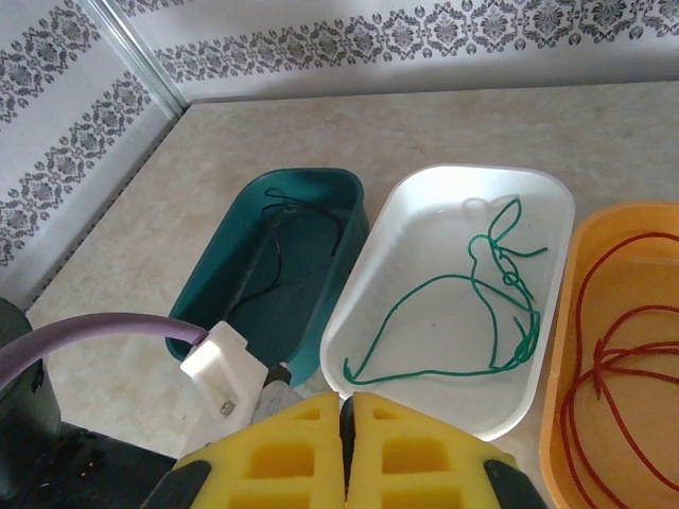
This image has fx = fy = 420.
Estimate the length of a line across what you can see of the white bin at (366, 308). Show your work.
Physical span ≈ 16.3 cm
Edge pixels: (357, 259), (551, 318)
Span in the image = √((551 - 357)² + (318 - 259)²) = 203 px
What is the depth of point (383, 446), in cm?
6.9
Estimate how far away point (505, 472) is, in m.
0.060
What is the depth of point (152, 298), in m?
0.544
